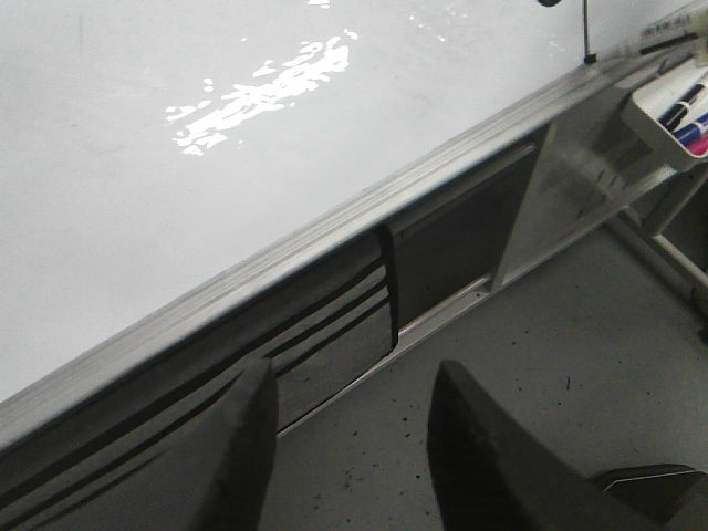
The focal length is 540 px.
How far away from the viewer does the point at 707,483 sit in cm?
82.6

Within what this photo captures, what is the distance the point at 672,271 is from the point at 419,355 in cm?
55.0

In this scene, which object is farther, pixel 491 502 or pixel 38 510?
pixel 38 510

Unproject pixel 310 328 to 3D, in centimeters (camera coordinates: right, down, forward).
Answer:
(-3.7, 7.0, 44.9)

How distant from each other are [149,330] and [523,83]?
9.64 inches

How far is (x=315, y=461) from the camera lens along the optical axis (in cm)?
100.2

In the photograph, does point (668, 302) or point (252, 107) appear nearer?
point (252, 107)

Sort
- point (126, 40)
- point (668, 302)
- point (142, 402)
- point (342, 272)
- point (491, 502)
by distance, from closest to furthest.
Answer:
point (491, 502), point (126, 40), point (142, 402), point (342, 272), point (668, 302)

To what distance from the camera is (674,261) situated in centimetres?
106.1

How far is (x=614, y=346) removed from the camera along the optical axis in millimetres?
1067

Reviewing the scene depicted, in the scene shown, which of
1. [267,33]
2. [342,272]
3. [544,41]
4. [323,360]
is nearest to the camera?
[267,33]

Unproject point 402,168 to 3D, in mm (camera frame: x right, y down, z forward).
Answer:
(26, -41, 302)

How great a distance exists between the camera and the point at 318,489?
3.211ft

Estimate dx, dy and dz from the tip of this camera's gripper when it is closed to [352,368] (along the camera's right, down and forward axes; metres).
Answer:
(-0.002, 0.105, 0.483)

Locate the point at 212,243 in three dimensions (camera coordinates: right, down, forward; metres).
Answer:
(-0.071, 0.000, 0.275)

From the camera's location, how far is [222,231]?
275 millimetres

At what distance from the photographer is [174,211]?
0.866 ft

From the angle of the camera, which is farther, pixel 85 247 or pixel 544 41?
pixel 544 41

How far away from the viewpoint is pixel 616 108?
1.628 feet

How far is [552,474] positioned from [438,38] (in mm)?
259

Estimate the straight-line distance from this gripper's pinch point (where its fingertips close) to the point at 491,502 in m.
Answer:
0.045

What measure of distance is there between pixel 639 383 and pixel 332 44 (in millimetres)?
999

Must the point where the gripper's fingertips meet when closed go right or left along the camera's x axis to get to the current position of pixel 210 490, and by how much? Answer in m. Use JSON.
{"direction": "left", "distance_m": 0.017}

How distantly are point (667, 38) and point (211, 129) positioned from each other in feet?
0.910

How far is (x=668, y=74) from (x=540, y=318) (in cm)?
68.4

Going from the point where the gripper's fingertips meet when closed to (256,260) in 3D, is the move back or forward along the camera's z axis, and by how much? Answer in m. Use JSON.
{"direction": "forward", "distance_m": 0.168}

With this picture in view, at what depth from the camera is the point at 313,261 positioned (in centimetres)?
29.4
